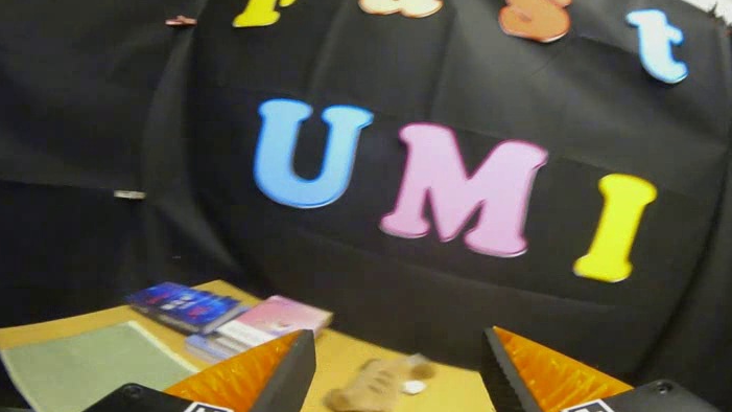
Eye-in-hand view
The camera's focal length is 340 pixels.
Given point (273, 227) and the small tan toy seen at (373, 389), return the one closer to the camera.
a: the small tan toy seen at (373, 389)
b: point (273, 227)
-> a
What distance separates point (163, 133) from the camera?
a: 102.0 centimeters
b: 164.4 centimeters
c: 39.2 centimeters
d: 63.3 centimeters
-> a
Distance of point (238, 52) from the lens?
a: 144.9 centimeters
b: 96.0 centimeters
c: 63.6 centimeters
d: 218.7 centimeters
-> b
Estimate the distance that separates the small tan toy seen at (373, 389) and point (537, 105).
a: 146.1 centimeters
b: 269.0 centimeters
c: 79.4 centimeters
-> c
